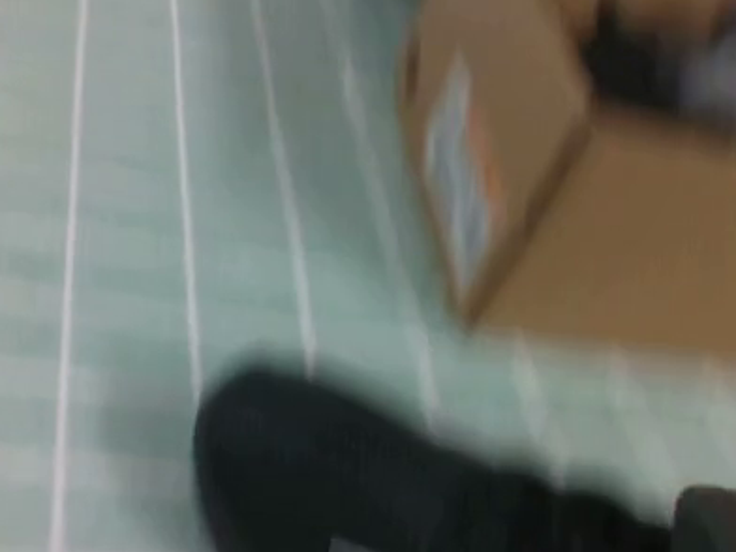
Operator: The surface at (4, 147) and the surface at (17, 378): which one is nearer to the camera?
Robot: the surface at (17, 378)
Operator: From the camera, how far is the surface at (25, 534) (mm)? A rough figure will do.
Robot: 338 mm
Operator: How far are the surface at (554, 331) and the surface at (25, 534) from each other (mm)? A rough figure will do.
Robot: 242 mm
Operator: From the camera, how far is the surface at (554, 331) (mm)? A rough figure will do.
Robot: 487 mm
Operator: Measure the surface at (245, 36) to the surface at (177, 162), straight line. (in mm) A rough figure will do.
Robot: 125 mm
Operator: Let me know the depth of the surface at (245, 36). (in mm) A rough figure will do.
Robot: 598 mm
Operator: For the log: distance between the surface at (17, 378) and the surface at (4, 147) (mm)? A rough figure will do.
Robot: 128 mm
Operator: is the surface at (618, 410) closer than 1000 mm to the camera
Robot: yes
